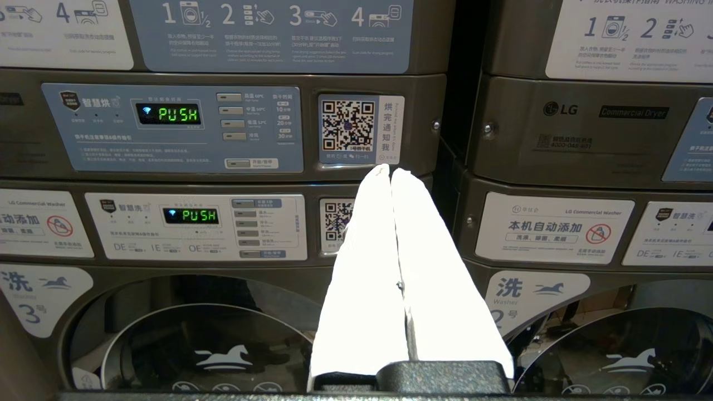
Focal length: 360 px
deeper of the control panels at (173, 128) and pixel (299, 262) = pixel (299, 262)
